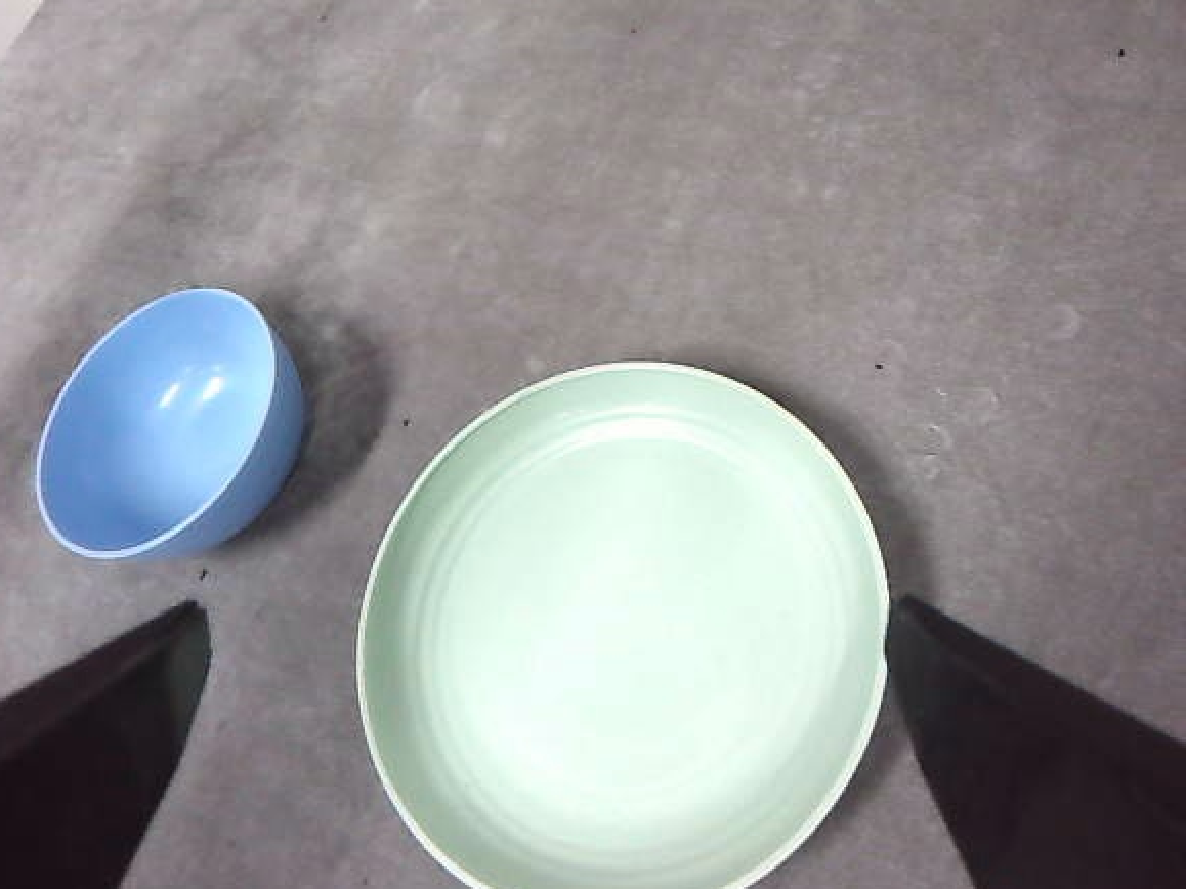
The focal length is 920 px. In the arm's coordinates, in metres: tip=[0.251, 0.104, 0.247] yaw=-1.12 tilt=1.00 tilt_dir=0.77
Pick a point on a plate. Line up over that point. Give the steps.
Plate: pixel (623, 625)
Where the gripper would land: (841, 838)
Error right in the picture ≈ -0.066 m
Error up in the picture ≈ 0.073 m
Picture right, in the arm's axes = (cos(yaw), sin(yaw)) = (cos(-1.12), sin(-1.12)) = (0.436, -0.900)
Picture up, in the arm's axes = (-sin(yaw), cos(yaw)) = (0.900, 0.436)
Move = error right × picture right + error up × picture up = -0.066 × (0.436, -0.900) + 0.073 × (0.900, 0.436) = (0.037, 0.091) m
New position = tip + move = (0.251, 0.104) + (0.037, 0.091) = (0.288, 0.195) m
Distance to move = √(0.037² + 0.091²) = 0.098 m
Lined up already (within 0.02 m)? 0.098 ≥ 0.02, so no
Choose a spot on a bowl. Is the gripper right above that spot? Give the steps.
Bowl: pixel (168, 422)
Where the gripper would land: (841, 838)
Error right in the picture ≈ -0.303 m
Error up in the picture ≈ 0.205 m
Picture right, in the arm's axes = (cos(yaw), sin(yaw)) = (cos(-1.12), sin(-1.12)) = (0.436, -0.900)
Picture up, in the arm's axes = (-sin(yaw), cos(yaw)) = (0.900, 0.436)
Move = error right × picture right + error up × picture up = -0.303 × (0.436, -0.900) + 0.205 × (0.900, 0.436) = (0.052, 0.362) m
New position = tip + move = (0.251, 0.104) + (0.052, 0.362) = (0.303, 0.466) m
Distance to move = √(0.052² + 0.362²) = 0.366 m
Lined up (within 0.02 m)? 0.366 ≥ 0.02, so no
